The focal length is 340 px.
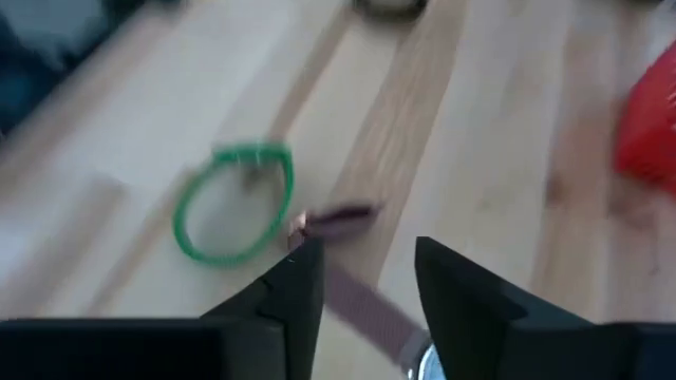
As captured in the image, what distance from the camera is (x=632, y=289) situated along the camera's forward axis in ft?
0.703

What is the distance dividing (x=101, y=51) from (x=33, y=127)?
7.2 cm

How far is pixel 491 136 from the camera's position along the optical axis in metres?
0.254

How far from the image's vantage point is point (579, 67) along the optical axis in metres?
0.298

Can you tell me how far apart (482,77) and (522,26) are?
85mm

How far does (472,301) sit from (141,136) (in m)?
0.223

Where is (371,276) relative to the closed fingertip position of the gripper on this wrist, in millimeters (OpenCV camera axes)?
(8, 30, 90)

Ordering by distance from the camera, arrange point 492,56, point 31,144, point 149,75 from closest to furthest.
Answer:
1. point 31,144
2. point 149,75
3. point 492,56

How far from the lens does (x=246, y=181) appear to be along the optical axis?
215mm

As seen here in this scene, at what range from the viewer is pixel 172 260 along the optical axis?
0.190 meters

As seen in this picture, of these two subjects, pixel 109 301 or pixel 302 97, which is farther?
pixel 302 97

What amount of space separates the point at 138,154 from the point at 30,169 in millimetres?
60

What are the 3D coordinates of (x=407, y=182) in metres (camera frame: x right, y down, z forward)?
(0.045, -0.007, 0.229)

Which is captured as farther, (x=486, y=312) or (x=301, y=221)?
(x=301, y=221)

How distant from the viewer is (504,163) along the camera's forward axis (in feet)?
0.802

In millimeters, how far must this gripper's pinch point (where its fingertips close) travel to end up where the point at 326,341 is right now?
96

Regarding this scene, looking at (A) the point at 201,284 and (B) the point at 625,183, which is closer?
(A) the point at 201,284

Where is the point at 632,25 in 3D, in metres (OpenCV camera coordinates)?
(0.284, -0.161, 0.331)

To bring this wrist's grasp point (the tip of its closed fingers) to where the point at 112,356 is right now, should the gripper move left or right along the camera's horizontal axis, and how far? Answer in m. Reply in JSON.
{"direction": "left", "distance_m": 0.035}

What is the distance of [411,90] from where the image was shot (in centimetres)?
26.4

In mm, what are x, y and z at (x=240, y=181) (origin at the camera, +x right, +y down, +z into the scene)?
(-62, -7, 215)

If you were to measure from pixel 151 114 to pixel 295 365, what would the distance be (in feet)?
0.706

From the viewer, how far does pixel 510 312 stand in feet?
0.200

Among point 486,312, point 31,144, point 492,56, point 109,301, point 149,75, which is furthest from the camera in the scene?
point 492,56

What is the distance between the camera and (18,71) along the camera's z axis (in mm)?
218

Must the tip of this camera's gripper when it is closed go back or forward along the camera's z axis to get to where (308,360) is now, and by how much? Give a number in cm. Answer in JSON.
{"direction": "back", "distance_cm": 2.7}

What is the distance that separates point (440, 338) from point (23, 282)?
20.9 centimetres
